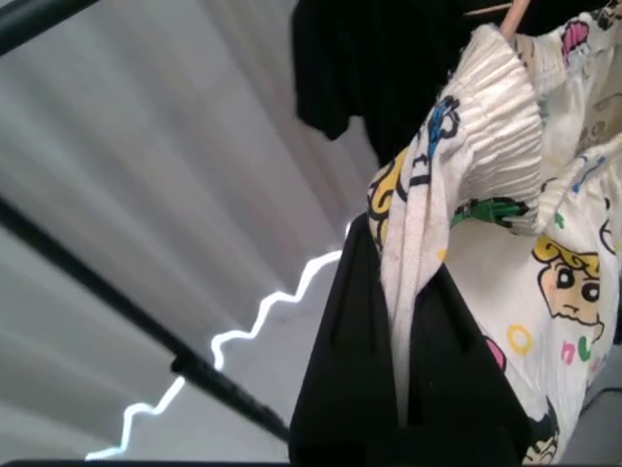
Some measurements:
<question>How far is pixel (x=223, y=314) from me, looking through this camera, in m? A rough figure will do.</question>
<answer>1.17 meters</answer>
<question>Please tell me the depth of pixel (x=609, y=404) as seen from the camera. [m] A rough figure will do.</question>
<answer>0.71 meters</answer>
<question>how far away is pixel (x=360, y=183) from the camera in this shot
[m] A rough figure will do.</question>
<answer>1.19 meters</answer>
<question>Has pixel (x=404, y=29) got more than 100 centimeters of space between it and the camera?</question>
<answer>Nope</answer>
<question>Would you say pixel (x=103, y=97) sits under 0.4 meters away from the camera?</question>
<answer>Nope</answer>
